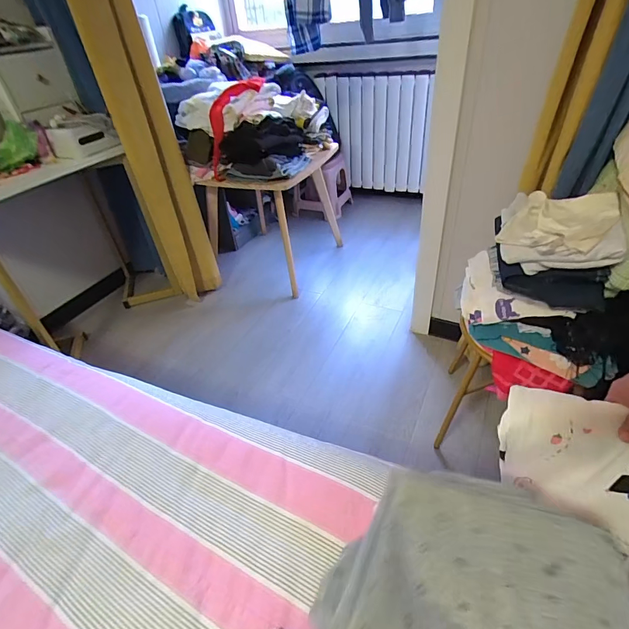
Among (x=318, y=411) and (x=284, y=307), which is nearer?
(x=318, y=411)

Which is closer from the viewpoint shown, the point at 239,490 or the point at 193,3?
the point at 239,490

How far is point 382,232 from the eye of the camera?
2.309 meters

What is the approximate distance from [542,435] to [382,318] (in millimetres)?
1159

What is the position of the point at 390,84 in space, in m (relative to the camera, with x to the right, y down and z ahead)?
(0.452, -1.364, 2.256)

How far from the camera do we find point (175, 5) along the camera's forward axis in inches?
83.36

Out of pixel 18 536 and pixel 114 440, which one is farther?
pixel 114 440

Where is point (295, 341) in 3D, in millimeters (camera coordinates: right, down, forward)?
(-79, 113, 1578)

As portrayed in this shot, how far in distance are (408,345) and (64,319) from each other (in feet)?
5.209

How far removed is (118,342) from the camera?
1.695m

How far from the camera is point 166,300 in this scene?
1.869 m

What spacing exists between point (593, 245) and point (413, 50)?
1.901 metres

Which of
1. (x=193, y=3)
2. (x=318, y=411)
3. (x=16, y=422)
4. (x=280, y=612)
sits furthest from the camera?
(x=193, y=3)

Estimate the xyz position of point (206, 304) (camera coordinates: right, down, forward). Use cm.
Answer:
(-51.6, -4.6, 180.9)

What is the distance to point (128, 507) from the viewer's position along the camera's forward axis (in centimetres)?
55.8

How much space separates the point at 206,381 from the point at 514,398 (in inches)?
44.91

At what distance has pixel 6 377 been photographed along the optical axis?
0.802 meters

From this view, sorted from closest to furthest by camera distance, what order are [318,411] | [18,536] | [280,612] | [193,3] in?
1. [280,612]
2. [18,536]
3. [318,411]
4. [193,3]

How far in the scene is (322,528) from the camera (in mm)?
504

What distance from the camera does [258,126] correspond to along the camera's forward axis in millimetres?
1435

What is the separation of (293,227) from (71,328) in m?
1.281

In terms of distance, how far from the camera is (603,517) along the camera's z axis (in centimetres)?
49.0

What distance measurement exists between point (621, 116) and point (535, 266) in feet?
1.425
